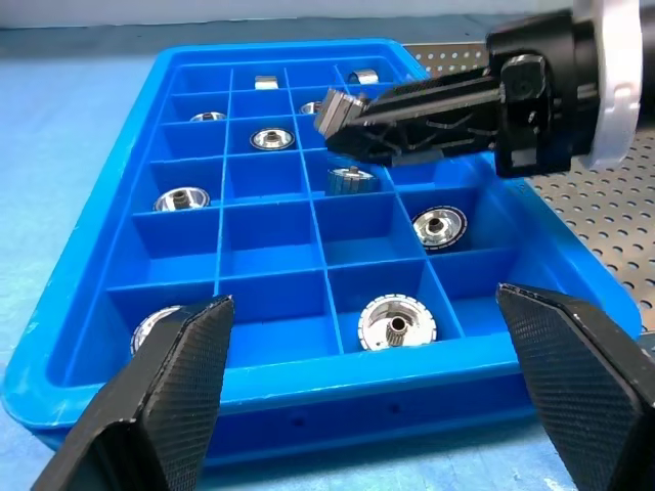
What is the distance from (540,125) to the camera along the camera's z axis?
0.15 m

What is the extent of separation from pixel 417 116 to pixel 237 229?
0.13 meters

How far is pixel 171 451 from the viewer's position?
6.7cm

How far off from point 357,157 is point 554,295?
0.401 ft

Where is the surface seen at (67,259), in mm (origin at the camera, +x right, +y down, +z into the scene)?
(-111, 4, 172)

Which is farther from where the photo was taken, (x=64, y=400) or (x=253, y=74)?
(x=253, y=74)

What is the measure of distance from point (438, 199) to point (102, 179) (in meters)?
0.19

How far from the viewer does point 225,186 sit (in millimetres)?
251

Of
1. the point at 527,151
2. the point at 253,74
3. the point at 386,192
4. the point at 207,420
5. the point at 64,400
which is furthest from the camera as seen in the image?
the point at 253,74

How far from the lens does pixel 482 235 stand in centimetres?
23.7

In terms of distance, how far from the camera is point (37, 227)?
0.980 feet

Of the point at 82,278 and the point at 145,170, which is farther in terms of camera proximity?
the point at 145,170

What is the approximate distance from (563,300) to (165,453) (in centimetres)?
8.0

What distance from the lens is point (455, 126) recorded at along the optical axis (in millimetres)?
165

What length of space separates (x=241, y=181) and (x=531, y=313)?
224 millimetres

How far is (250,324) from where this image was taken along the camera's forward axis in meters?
0.22

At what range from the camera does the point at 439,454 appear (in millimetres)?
179

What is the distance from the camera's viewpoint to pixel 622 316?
0.478 ft

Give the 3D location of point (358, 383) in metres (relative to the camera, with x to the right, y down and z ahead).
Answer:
(0.011, 0.044, 0.134)

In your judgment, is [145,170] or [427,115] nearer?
[427,115]

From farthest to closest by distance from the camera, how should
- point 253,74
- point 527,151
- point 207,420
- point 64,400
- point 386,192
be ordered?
1. point 253,74
2. point 386,192
3. point 527,151
4. point 64,400
5. point 207,420

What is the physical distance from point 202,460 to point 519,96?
0.15 m

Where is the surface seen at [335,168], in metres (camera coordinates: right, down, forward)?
(0.006, -0.055, 0.272)
